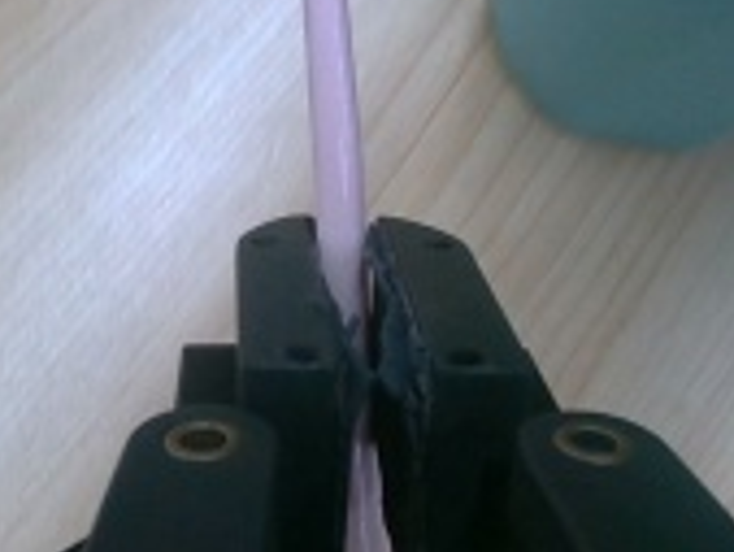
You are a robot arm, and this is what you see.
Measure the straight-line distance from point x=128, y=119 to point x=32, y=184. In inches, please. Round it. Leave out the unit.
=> 1
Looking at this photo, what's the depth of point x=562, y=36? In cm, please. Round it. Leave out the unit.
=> 20
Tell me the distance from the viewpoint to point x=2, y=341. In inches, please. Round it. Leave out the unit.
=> 8
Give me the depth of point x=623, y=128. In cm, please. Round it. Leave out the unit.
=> 22
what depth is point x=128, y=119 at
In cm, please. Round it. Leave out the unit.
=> 21
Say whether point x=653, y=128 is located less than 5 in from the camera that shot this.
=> no
